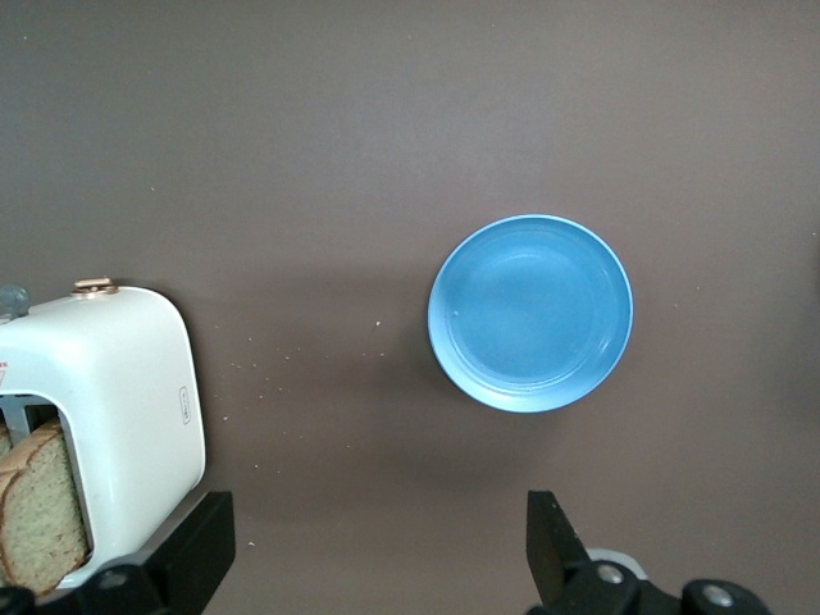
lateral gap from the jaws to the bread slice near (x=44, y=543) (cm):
left: 26.5
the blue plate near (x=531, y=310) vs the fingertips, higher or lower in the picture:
higher
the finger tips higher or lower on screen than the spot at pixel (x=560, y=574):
higher
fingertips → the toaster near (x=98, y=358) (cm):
31.3
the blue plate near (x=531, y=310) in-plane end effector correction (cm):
right: 12.7; up: 3.4
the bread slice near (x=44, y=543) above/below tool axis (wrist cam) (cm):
down: 12.7
